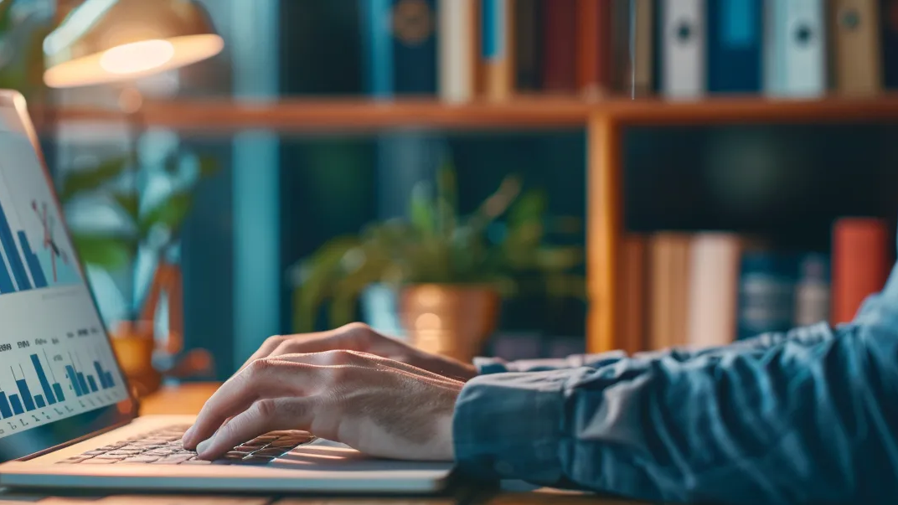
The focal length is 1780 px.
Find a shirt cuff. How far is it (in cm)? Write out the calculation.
Location: (511, 426)
Endpoints: (452, 446), (565, 409)
Size in the image = √((565 - 452)² + (446 - 409)²) = 119 px
True size ≈ 6.3 cm
Distance from the camera = focal length × true size / size in the image = 1780 × 6.3 / 119 = 94.2 cm
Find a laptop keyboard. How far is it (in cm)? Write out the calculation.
Location: (180, 456)
Endpoints: (57, 462), (312, 439)
Size in the image = √((312 - 57)² + (462 - 439)²) = 256 px
True size ≈ 14.8 cm
Distance from the camera = focal length × true size / size in the image = 1780 × 14.8 / 256 = 102.9 cm
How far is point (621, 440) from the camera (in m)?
0.919
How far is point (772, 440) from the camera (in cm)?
90.1
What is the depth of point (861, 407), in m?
0.894
